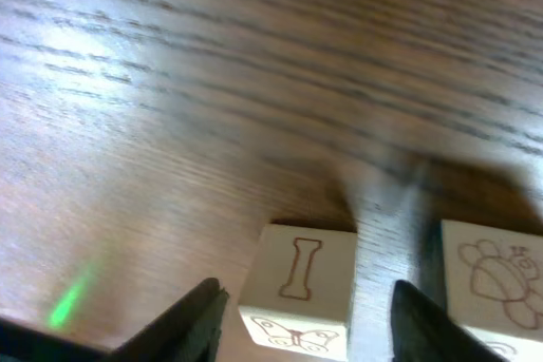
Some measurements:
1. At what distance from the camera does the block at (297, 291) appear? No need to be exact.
The block at (297, 291) sits about 0.09 m away.
